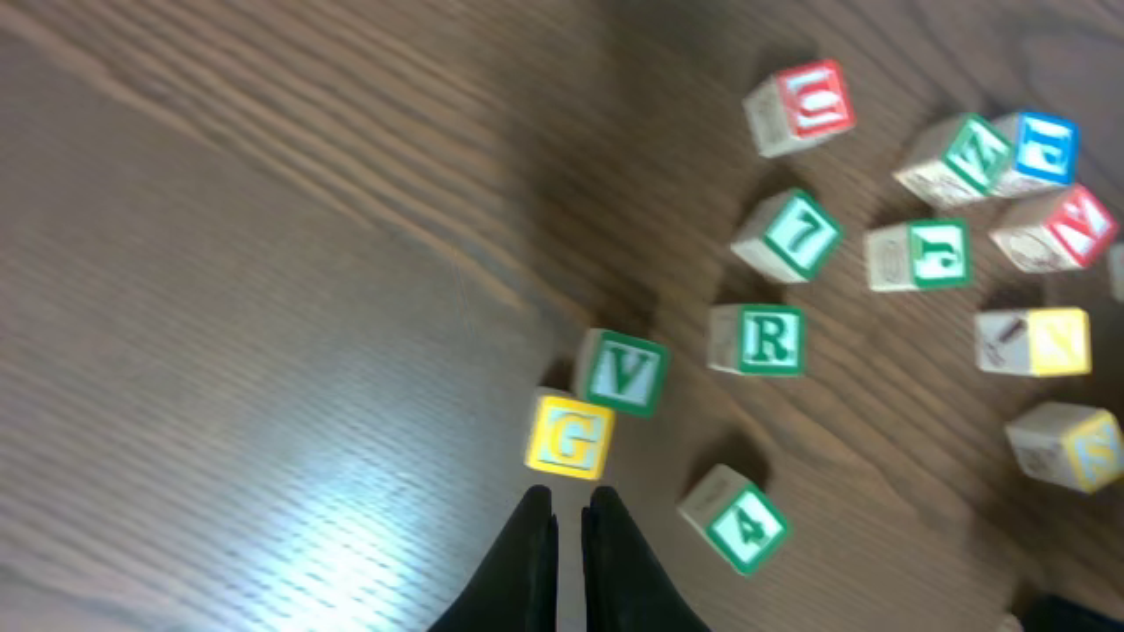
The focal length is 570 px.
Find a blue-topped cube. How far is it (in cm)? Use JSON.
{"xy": [1044, 137], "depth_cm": 26.4}
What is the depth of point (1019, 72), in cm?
29.7
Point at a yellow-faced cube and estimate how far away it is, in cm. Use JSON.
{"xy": [571, 427], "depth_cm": 23.2}
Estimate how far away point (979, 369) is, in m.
0.294
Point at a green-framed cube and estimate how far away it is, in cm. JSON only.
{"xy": [622, 360], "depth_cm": 23.5}
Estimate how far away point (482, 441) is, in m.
0.258
